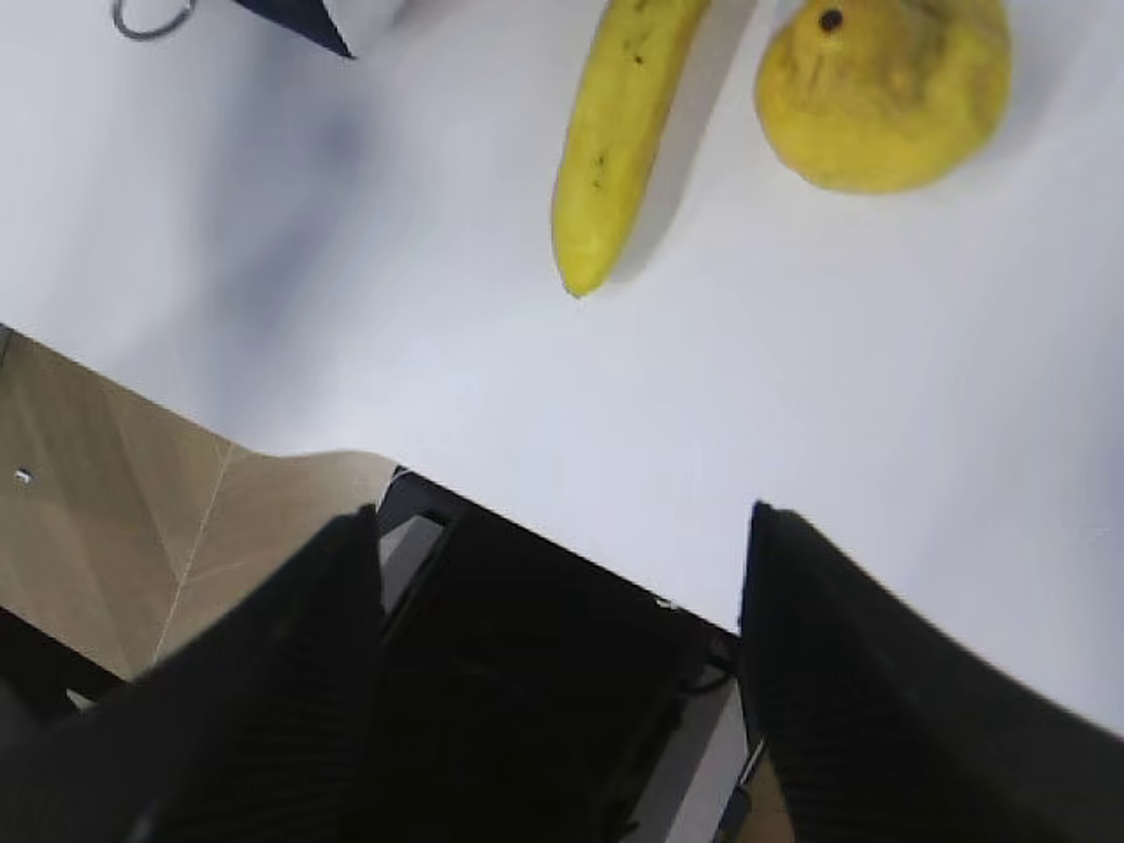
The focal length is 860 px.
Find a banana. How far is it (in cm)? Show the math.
Pixel: (615, 123)
Endpoints: (569, 123), (657, 153)
Size in pixels = √((657 − 569)² + (153 − 123)²) = 93 px
Actual size ≈ 3.2 cm
Depth = focal length × actual size / size in pixels = 860 × 3.2 / 93 = 29.6 cm
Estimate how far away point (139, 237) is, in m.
0.378
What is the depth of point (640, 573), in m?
0.337
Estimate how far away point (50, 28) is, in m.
0.376
